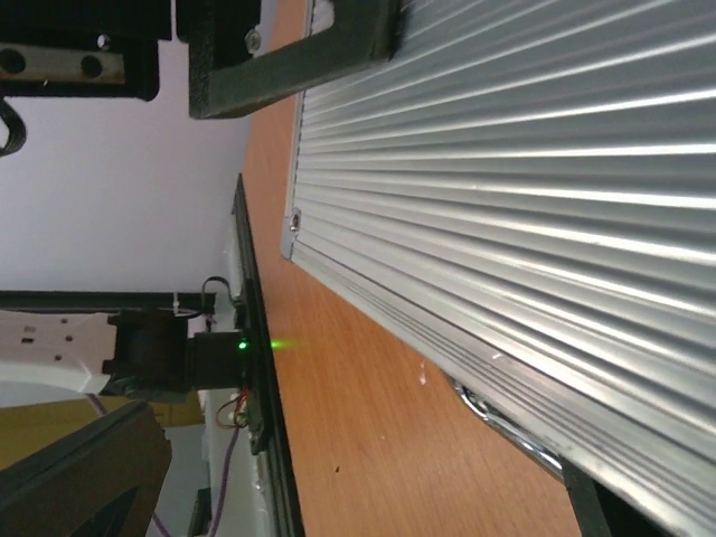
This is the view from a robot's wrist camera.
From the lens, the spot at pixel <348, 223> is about 12 cm away.
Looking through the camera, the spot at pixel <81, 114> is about 55 cm away.
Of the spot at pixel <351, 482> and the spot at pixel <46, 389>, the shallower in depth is the spot at pixel <351, 482>.
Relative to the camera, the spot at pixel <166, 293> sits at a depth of 84 cm.
